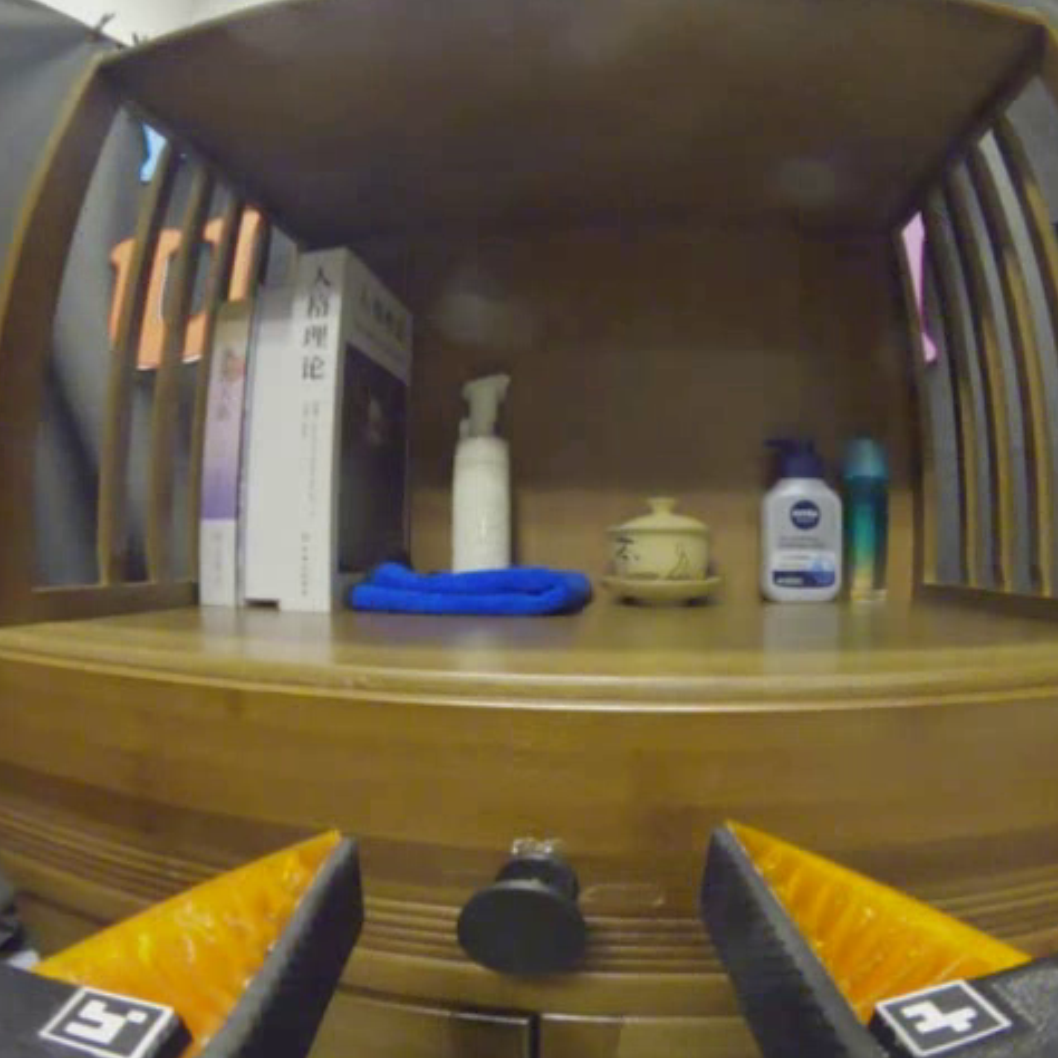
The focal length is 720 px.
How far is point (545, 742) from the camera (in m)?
0.21
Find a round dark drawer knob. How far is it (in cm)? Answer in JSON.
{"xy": [518, 929], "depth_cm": 17.2}
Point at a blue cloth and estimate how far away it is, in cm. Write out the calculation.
Location: (518, 588)
Endpoints: (354, 587), (590, 594)
Apparent size = √((590 - 354)² + (594 - 587)²) = 236 px
Real size ≈ 14.7 cm
Depth = focal length × real size / apparent size = 720 × 14.7 / 236 = 44.8 cm
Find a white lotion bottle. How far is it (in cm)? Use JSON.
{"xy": [478, 454], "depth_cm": 54.0}
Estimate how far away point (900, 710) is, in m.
0.20
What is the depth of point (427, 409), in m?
0.59
